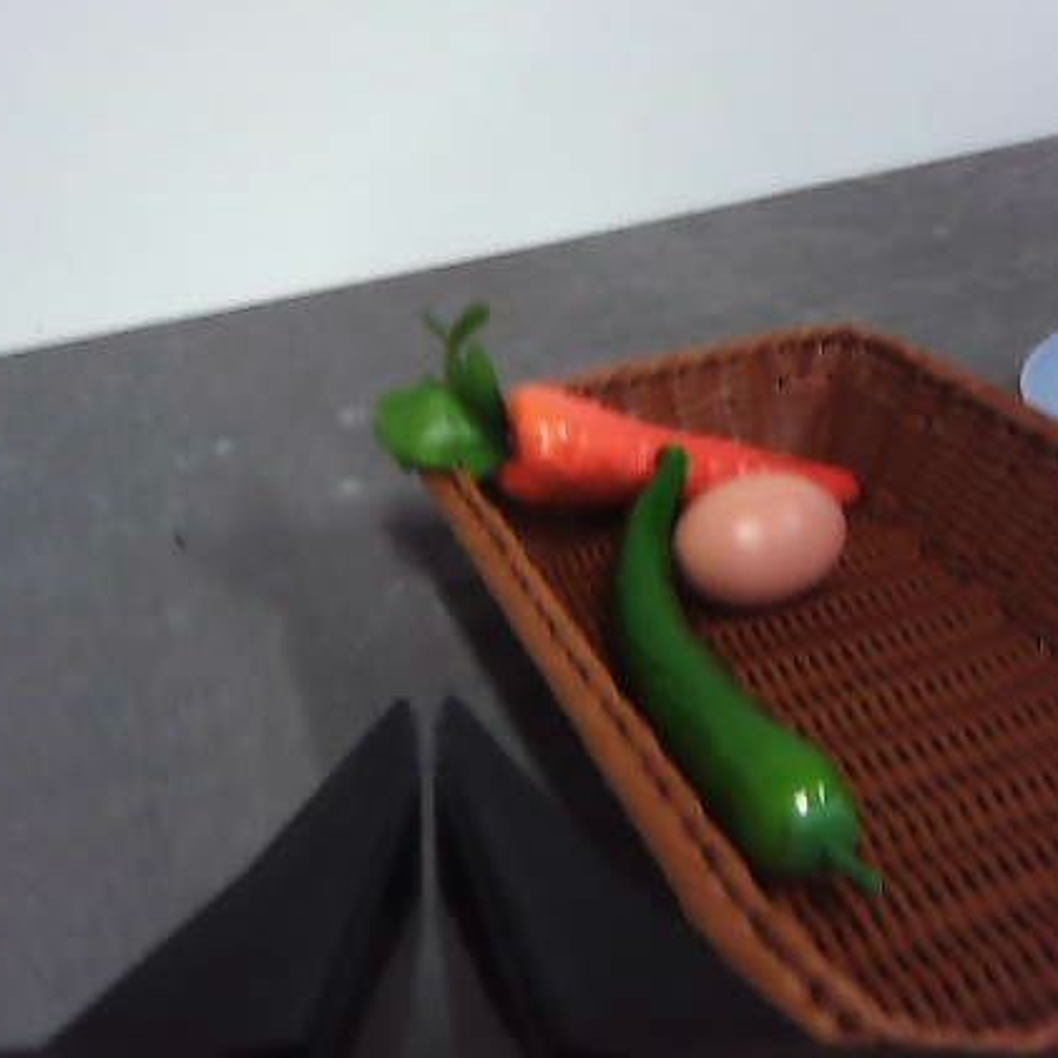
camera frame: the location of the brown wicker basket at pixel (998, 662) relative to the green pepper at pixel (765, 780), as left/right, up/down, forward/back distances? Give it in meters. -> 0.095 m to the right / 0.014 m up / 0.079 m forward.
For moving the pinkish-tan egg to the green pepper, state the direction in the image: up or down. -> Down.
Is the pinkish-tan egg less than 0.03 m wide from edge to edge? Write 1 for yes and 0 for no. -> 0
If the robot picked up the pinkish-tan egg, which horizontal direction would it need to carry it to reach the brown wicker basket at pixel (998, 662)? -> Right.
